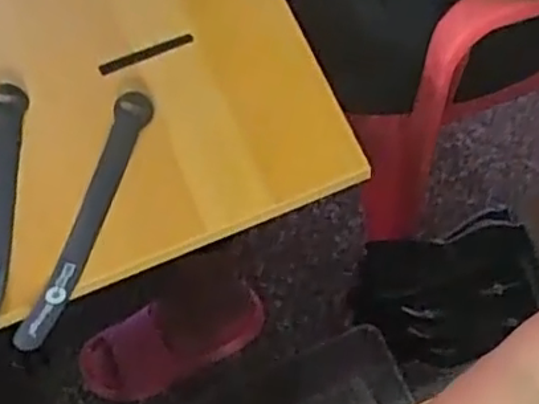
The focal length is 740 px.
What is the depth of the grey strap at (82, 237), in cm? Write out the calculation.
Edge pixels: (142, 91), (24, 352)
Real size: about 19.4 cm
Size in pixels = sqrt((142 - 24)^2 + (352 - 91)^2) = 286 px
Distance from the camera = focal length * real size / size in pixels = 740 * 19.4 / 286 = 50.2 cm
